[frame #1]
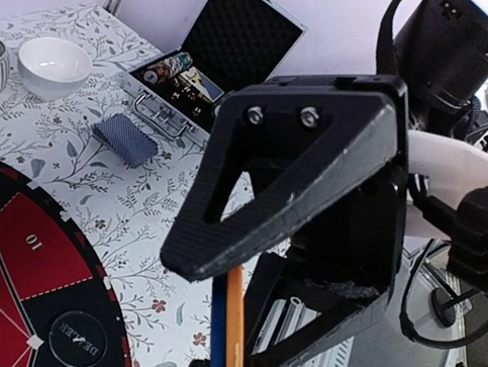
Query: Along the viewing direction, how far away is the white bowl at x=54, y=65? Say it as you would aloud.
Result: forty-seven centimetres
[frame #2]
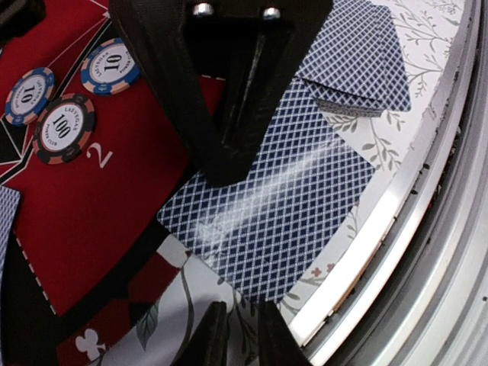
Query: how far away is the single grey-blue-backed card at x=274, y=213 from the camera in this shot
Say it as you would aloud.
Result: eleven centimetres
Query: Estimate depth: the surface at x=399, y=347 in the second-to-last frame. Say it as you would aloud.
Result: fifty-seven centimetres
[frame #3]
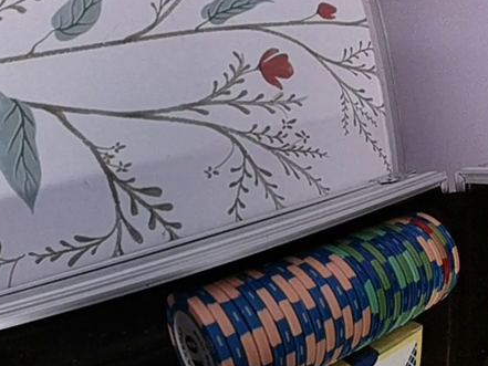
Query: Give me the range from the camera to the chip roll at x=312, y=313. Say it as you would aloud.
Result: ten centimetres
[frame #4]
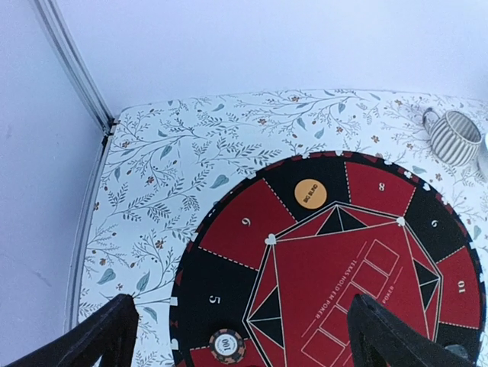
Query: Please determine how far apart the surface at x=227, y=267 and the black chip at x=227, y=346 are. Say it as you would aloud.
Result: ten centimetres
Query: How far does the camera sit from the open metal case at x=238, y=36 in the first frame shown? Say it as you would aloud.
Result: sixty-six centimetres
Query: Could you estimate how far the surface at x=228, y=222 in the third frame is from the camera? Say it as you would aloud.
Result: thirteen centimetres
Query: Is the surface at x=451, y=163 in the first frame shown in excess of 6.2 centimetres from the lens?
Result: yes
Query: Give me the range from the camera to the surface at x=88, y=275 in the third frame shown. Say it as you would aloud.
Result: ten centimetres
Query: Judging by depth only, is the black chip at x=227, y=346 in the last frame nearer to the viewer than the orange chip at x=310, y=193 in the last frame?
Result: yes
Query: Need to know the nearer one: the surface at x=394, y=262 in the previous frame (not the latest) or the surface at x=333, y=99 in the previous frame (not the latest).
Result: the surface at x=394, y=262 in the previous frame (not the latest)
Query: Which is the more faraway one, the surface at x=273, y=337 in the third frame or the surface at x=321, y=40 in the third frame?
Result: the surface at x=321, y=40 in the third frame
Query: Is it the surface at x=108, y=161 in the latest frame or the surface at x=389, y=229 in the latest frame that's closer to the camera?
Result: the surface at x=389, y=229 in the latest frame
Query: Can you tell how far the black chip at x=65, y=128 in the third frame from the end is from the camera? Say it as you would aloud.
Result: eleven centimetres
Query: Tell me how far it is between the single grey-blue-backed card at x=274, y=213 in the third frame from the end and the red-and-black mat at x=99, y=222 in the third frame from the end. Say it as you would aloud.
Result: eight centimetres
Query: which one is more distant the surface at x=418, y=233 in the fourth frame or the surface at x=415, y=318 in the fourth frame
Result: the surface at x=418, y=233 in the fourth frame
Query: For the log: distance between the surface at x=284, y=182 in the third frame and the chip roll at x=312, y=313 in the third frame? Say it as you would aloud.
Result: six centimetres
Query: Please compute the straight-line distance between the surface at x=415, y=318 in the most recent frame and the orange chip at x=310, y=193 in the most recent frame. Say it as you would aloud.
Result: twenty-four centimetres
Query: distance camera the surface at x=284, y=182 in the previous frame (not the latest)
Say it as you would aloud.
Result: fourteen centimetres
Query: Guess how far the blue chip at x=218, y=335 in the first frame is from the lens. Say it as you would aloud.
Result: eight centimetres
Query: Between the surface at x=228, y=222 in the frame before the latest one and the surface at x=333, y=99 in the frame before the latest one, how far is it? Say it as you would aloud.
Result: seven centimetres
